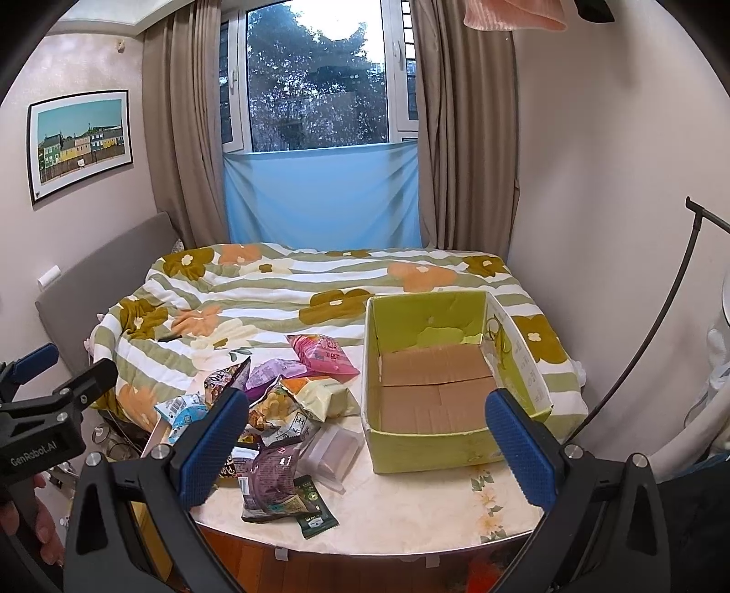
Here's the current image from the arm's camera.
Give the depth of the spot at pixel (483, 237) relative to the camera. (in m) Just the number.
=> 1.560
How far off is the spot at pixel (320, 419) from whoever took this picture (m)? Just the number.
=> 0.391
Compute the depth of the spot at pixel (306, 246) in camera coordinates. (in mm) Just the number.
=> 1770
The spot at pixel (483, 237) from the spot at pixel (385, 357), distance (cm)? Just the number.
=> 131.5
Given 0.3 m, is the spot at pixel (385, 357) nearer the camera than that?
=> nope
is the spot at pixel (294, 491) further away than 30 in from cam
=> nope
